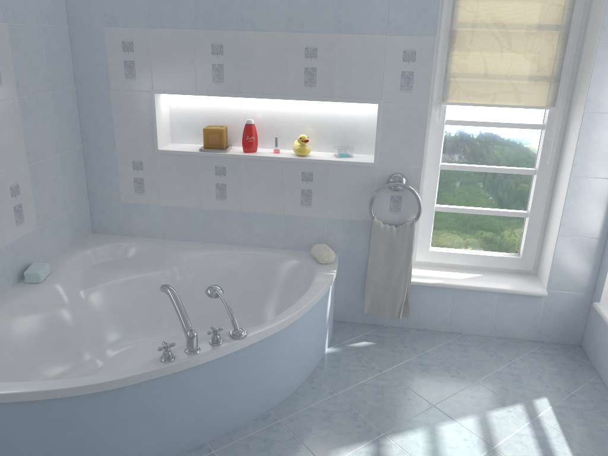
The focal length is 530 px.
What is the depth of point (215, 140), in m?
3.01
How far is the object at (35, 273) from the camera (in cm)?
268.7
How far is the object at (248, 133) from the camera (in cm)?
302.6
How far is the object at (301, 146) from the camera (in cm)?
300.2
